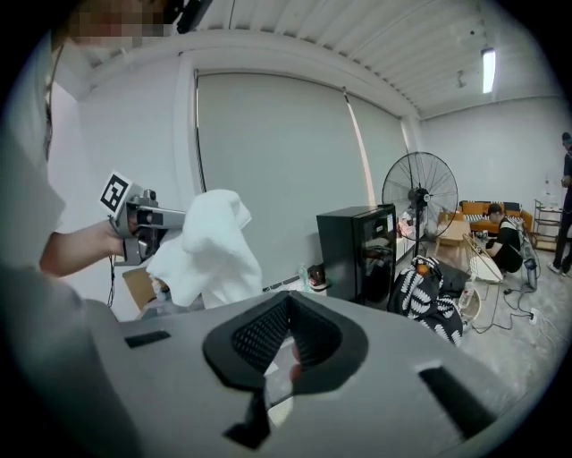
Q1. Estimate depth: the point at (280, 167). [inches] Roughly is fine. Tell me briefly.
A1. Close to 43 inches.

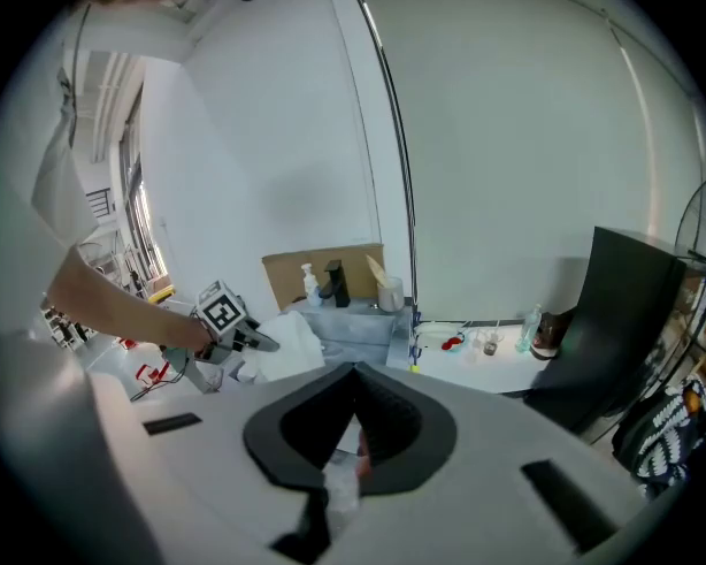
Q2. Estimate depth: the point at (300, 340). [inches] Roughly is fine. Tell me briefly.
A2. Close to 15 inches.

